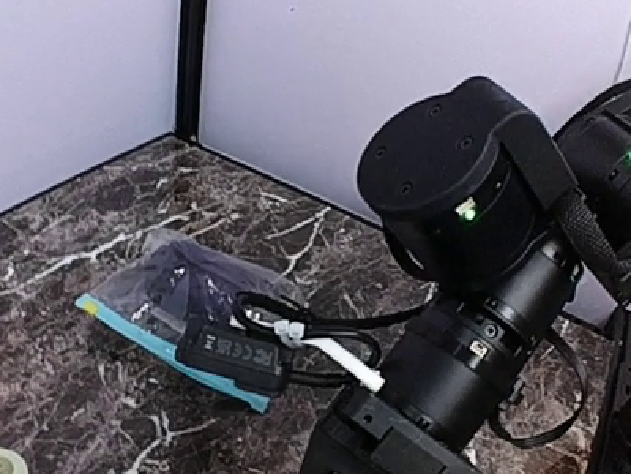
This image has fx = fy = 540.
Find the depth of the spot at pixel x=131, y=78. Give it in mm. 753
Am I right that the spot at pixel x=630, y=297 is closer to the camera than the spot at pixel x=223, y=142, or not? yes
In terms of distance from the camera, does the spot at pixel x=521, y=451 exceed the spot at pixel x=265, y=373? yes
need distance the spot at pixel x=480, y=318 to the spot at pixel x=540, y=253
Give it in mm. 39
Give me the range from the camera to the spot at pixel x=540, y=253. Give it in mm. 224
